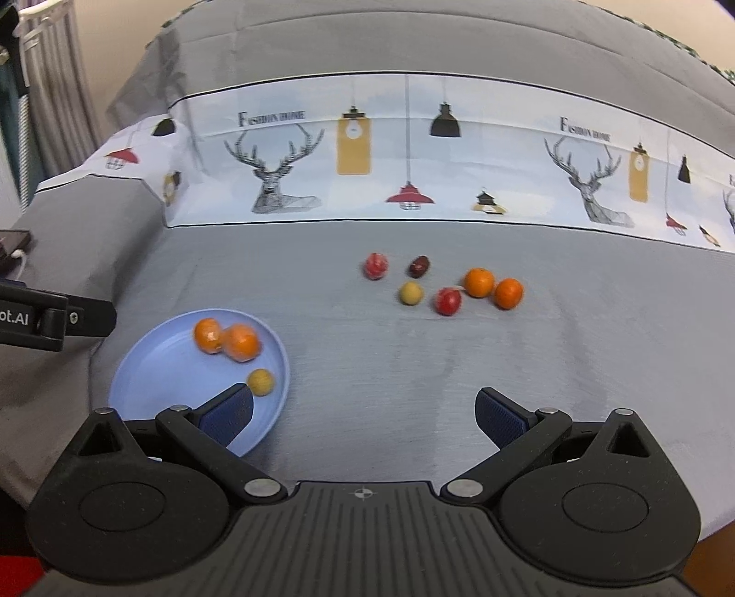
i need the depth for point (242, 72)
50.5 cm.

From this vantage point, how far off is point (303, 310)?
40.1 cm.

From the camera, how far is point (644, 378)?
29.4 cm.

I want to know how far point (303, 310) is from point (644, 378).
41.6 cm.

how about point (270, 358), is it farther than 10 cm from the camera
Yes.

